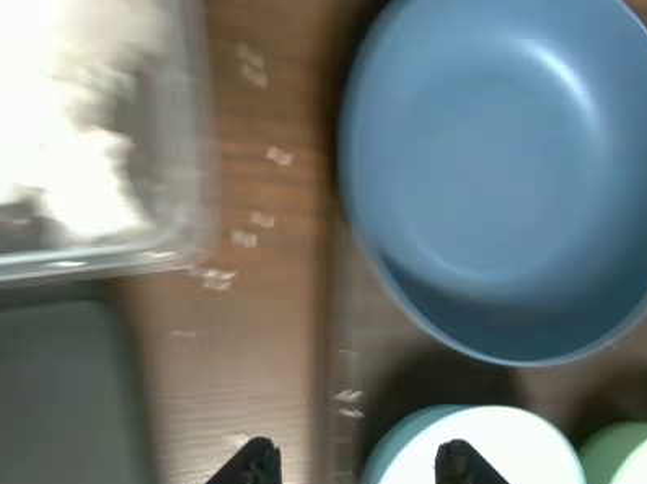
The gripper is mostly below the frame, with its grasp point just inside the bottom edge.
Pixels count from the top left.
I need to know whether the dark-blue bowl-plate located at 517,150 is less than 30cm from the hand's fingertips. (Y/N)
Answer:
Y
